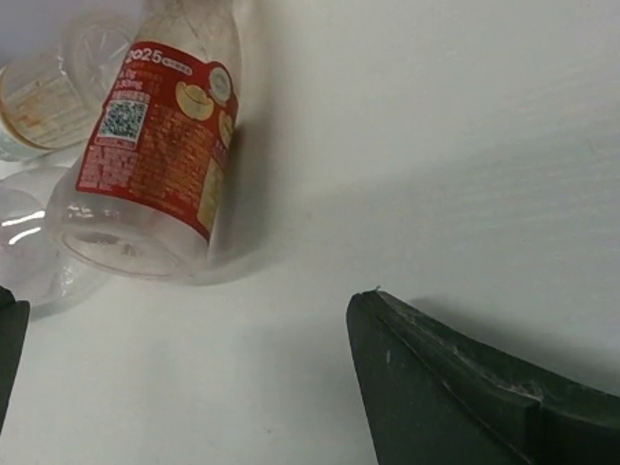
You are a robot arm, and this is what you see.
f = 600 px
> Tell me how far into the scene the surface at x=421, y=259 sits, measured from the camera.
0.160 meters
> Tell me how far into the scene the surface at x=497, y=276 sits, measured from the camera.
0.146 meters
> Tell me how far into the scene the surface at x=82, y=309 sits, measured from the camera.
0.274 meters
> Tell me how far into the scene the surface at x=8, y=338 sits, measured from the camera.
0.127 meters
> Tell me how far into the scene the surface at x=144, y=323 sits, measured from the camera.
0.236 meters
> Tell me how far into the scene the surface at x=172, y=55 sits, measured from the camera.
0.187 meters
